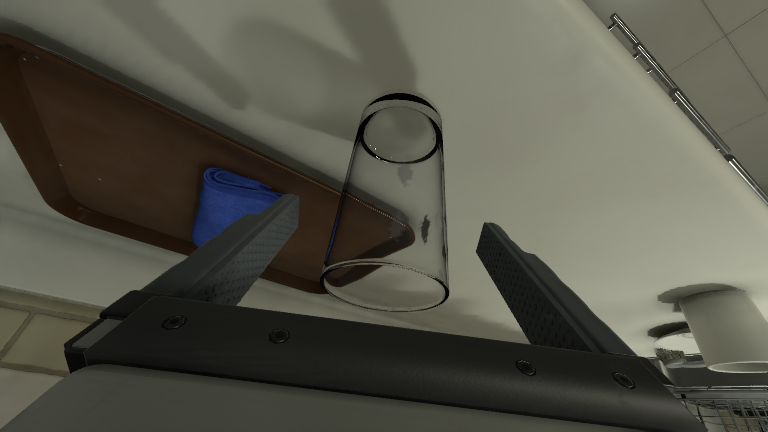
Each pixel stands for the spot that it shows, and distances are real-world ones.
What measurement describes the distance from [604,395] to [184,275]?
124 millimetres

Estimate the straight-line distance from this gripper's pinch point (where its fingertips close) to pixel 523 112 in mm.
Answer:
133

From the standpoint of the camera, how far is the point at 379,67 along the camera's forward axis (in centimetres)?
20.7

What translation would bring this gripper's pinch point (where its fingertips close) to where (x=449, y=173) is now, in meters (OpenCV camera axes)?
(0.059, -0.047, 0.077)

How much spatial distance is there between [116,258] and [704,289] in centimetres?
90.5

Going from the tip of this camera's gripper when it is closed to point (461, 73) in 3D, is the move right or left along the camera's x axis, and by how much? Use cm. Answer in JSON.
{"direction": "right", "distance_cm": 5.0}

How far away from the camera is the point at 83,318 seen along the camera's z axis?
1.469ft

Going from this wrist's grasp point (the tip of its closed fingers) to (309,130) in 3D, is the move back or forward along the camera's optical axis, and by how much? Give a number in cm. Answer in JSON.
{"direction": "forward", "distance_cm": 5.1}

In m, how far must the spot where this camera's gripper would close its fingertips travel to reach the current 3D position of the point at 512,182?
0.149

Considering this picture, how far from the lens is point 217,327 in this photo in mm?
68

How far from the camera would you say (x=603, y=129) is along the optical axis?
0.229 metres

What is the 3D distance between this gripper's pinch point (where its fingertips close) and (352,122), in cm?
9.8

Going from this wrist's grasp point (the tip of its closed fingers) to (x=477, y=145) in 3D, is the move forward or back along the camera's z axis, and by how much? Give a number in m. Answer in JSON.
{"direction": "forward", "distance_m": 0.046}

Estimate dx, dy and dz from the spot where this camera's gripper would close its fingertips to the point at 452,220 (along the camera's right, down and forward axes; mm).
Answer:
(77, -1, 141)

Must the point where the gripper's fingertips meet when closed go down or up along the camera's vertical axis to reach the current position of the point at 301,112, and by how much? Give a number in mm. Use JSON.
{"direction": "up", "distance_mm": 92}

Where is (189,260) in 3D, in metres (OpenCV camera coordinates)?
(-0.073, 0.017, 0.110)

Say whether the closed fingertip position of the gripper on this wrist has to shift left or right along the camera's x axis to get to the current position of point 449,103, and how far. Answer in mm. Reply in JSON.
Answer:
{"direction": "right", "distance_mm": 46}

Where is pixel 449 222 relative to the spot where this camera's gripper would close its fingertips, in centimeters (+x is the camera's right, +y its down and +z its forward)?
(7.4, 0.2, 14.5)

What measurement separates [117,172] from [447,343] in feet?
1.369

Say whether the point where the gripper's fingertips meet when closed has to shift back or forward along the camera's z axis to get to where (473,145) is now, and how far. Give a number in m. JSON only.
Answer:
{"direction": "forward", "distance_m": 0.047}
